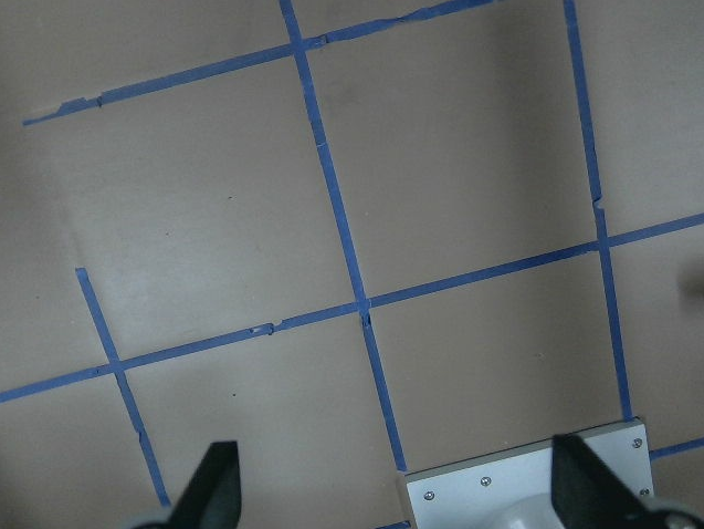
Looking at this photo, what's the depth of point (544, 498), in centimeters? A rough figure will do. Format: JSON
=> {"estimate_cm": 54}
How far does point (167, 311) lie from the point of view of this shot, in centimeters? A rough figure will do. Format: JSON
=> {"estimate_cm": 49}
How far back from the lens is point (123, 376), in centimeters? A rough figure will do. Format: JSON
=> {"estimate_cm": 51}
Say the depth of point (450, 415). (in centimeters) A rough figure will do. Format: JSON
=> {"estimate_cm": 53}
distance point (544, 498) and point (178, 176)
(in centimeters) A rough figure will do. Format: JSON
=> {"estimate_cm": 49}
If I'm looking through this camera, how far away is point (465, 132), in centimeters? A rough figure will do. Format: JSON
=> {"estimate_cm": 47}
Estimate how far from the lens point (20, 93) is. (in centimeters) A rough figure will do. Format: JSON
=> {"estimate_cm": 45}
